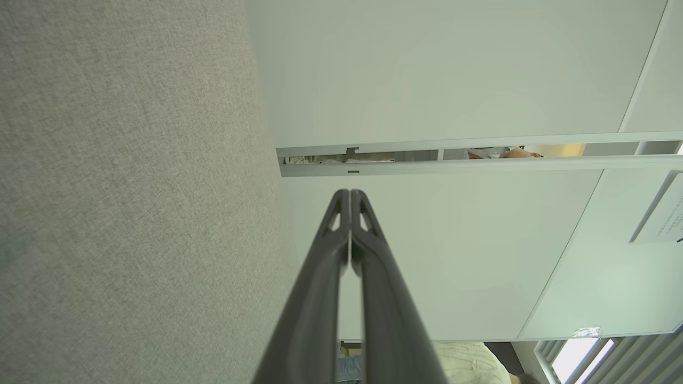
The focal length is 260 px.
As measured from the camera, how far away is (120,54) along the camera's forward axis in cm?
15.2

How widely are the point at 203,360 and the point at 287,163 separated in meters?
0.610

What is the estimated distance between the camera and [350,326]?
113.8 cm

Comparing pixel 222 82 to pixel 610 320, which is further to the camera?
pixel 610 320

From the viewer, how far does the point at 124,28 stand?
0.155 metres

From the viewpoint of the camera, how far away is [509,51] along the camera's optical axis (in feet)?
1.941

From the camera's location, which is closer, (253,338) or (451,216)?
(253,338)

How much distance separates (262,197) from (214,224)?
115mm

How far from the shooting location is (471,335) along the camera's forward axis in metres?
1.152

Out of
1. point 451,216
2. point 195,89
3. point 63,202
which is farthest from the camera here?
point 451,216

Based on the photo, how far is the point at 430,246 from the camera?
0.915 meters

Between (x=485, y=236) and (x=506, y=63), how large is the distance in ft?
1.802

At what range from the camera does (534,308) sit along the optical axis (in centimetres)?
109.9

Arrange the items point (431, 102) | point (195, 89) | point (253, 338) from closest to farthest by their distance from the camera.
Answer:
1. point (195, 89)
2. point (253, 338)
3. point (431, 102)

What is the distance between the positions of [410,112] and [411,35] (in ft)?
0.590

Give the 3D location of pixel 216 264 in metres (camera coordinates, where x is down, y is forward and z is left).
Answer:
(0.078, 0.245, 0.118)

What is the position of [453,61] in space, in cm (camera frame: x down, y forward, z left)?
(-29.2, 61.4, -26.9)

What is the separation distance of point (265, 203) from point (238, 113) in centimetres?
13.3

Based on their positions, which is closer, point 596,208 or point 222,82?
point 222,82

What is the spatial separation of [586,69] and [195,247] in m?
0.871

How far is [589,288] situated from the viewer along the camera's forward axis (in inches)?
40.28

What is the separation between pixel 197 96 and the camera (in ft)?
0.735

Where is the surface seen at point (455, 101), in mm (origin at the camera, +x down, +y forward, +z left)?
(-208, 659, -293)
